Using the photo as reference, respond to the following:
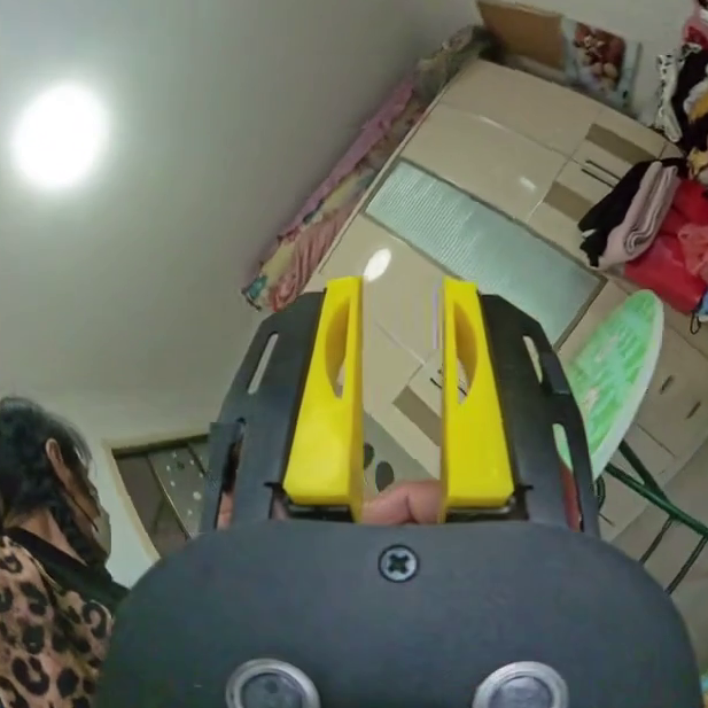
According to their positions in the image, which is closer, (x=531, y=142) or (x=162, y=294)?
(x=531, y=142)

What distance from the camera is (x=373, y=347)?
2.160 metres

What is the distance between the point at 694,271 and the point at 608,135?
1097mm

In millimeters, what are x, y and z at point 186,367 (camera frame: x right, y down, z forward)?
(-1692, 158, 3105)

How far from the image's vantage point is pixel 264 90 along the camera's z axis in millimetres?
1797

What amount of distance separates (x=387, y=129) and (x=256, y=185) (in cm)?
110.9

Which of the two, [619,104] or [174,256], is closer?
[619,104]

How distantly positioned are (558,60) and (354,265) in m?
2.166

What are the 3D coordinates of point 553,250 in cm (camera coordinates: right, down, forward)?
(108.9, -56.3, 150.6)

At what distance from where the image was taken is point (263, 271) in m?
2.794

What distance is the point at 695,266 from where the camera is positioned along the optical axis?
777 millimetres

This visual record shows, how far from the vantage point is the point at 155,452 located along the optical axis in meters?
2.786

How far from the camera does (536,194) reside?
1.535m

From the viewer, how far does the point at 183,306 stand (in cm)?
264.3

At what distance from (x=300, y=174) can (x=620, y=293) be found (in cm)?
245.9

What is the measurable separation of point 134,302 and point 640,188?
3.321 meters

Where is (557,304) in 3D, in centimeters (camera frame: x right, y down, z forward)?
(109.0, -25.6, 151.5)

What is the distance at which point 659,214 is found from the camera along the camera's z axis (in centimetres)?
88.9

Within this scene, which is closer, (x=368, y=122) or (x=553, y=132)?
(x=553, y=132)

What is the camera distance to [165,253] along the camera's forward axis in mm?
2234

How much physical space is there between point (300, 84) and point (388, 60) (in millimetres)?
820
